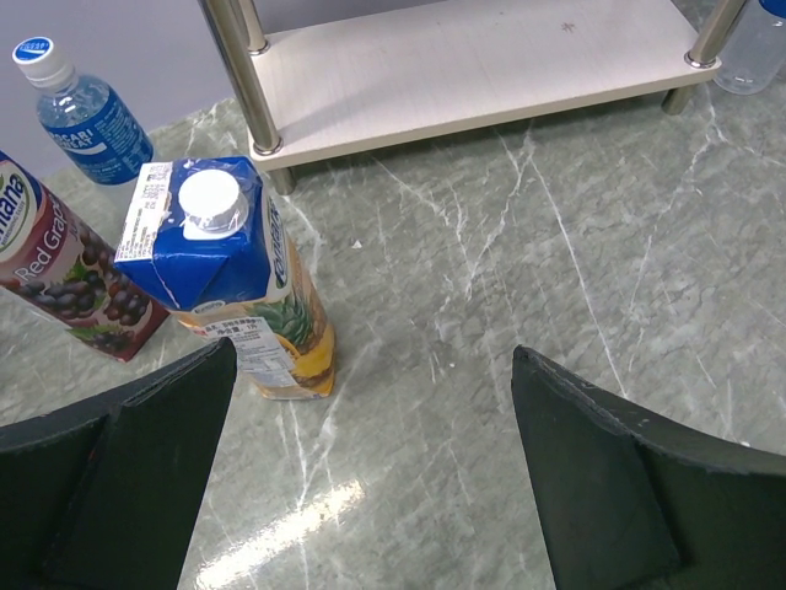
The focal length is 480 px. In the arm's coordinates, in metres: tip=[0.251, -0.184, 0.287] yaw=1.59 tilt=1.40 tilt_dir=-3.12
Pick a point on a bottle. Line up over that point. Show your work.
Bottle: at (82, 113)
Going straight down, the gripper lands at: (398, 487)
Error right in the image ≈ -0.243 m
Error up in the image ≈ 0.248 m
Image right, in the arm's axes = (cos(yaw), sin(yaw)) = (cos(1.59), sin(1.59)) = (-0.019, 1.000)
Image up, in the arm's axes = (-sin(yaw), cos(yaw)) = (-1.000, -0.019)
Move = error right × image right + error up × image up = -0.243 × (-0.019, 1.000) + 0.248 × (-1.000, -0.019) = (-0.243, -0.248) m
Target = tip + move = (0.251, -0.184) + (-0.243, -0.248) = (0.008, -0.432) m
Distance to move = √((-0.243)² + (-0.248)²) = 0.347 m
Already lined up (within 0.02 m)? 0.347 ≥ 0.02, so no
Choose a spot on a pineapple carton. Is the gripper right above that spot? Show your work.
Pineapple carton: at (205, 245)
Going straight down, the gripper lands at: (398, 487)
Error right in the image ≈ -0.087 m
Error up in the image ≈ 0.077 m
Image right, in the arm's axes = (cos(yaw), sin(yaw)) = (cos(1.59), sin(1.59)) = (-0.019, 1.000)
Image up, in the arm's axes = (-sin(yaw), cos(yaw)) = (-1.000, -0.019)
Move = error right × image right + error up × image up = -0.087 × (-0.019, 1.000) + 0.077 × (-1.000, -0.019) = (-0.075, -0.088) m
Target = tip + move = (0.251, -0.184) + (-0.075, -0.088) = (0.176, -0.272) m
Distance to move = √((-0.075)² + (-0.088)²) = 0.116 m
Lined up (within 0.02 m)? 0.116 ≥ 0.02, so no
